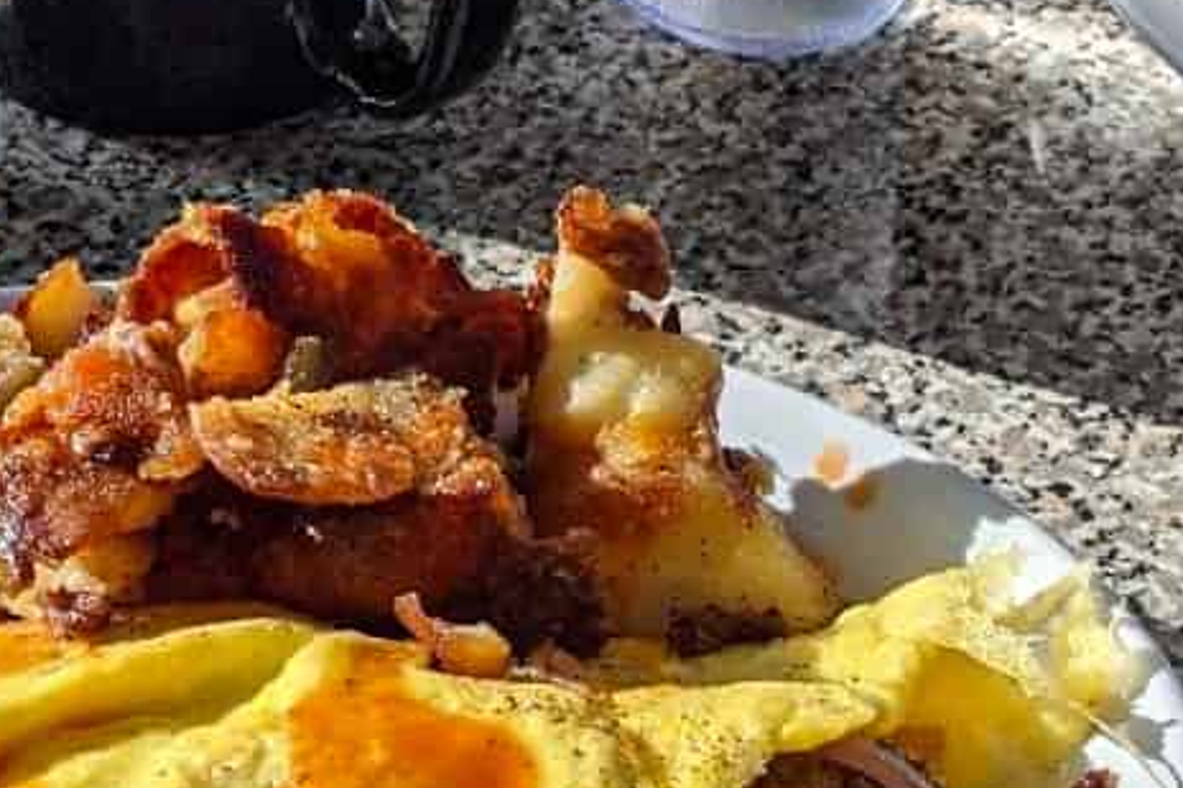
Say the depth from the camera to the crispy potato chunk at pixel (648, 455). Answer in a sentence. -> Measured from the camera, the crispy potato chunk at pixel (648, 455) is 529 mm away.
